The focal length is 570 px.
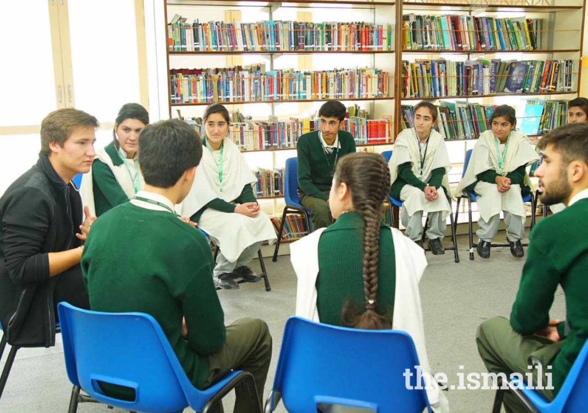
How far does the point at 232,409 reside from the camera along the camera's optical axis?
256 cm

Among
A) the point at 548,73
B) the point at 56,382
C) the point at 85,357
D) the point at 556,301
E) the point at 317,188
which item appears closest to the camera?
the point at 85,357

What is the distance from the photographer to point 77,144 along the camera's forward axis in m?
2.39

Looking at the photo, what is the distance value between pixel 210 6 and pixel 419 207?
2.46 m

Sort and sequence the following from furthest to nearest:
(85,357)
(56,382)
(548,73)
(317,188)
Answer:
1. (548,73)
2. (317,188)
3. (56,382)
4. (85,357)

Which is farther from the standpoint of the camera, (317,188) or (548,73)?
(548,73)

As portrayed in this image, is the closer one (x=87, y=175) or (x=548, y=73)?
(x=87, y=175)

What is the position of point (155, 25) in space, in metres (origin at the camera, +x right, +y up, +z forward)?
(-1.19, 1.55, 4.91)

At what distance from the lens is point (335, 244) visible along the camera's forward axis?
5.77ft

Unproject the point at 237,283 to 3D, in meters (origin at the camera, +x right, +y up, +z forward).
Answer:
(-0.40, -0.55, 4.09)

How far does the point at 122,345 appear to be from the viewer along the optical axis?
162 centimetres

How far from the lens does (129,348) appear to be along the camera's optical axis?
5.32ft

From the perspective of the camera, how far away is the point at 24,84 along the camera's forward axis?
16.2 feet

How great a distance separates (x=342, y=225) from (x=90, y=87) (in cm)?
399

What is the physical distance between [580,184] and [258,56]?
384 cm

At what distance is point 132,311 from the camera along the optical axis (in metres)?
1.65

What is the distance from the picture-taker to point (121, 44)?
515cm

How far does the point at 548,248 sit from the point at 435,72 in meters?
4.04

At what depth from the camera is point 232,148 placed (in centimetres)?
424

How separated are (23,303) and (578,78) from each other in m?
5.59

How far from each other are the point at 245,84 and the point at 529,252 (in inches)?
140

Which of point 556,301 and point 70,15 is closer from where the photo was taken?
point 556,301

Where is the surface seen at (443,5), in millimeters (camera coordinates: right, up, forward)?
(1421, 1904, 5426)
